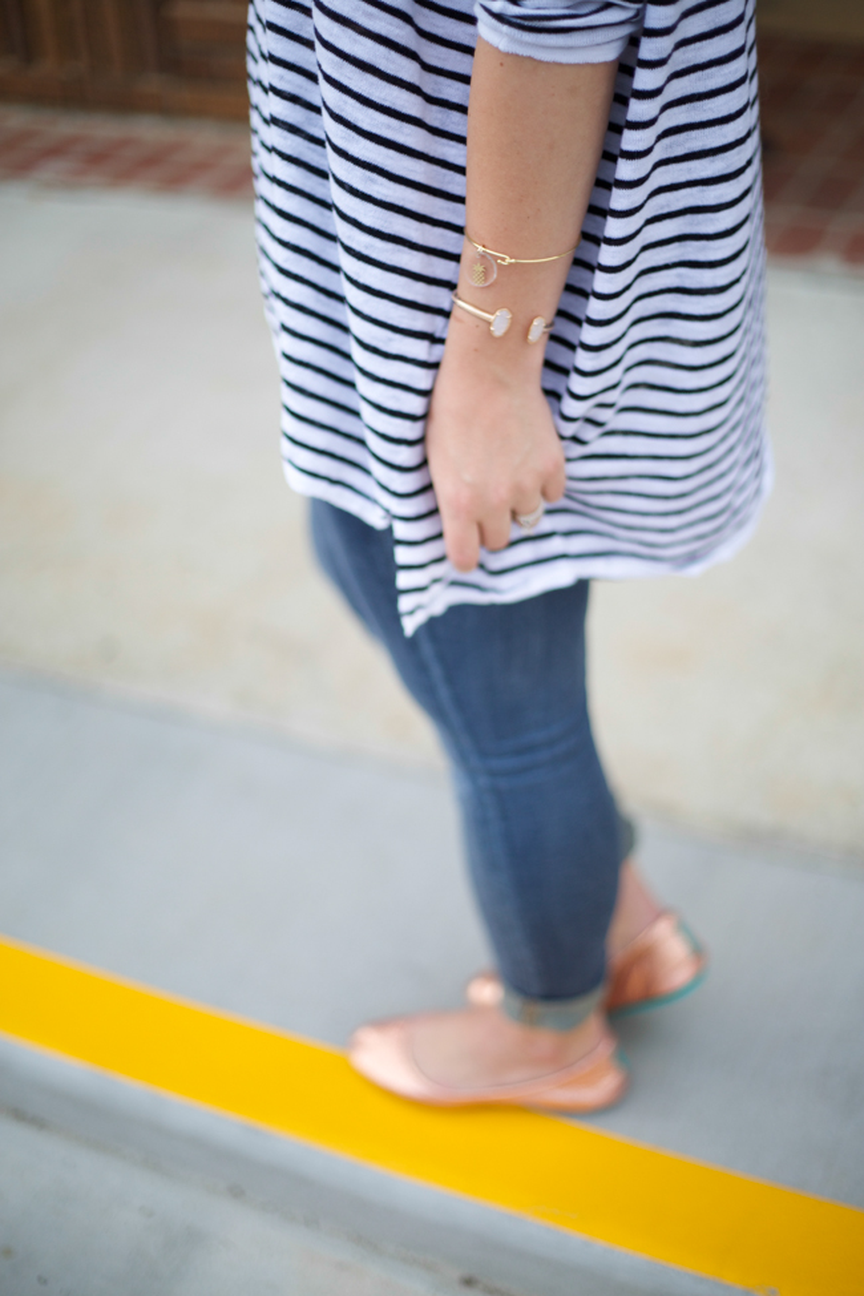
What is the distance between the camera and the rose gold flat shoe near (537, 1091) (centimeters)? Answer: Somewhere near 126.3 centimeters.
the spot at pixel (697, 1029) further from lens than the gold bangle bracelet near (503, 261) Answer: Yep
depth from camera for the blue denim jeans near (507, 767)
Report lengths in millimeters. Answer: The depth is 1084 millimeters.
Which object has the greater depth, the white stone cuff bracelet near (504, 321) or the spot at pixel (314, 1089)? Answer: I think the spot at pixel (314, 1089).
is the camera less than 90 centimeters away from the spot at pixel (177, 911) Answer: Nope
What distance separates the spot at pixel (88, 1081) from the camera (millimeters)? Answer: Its depth is about 1300 millimeters.
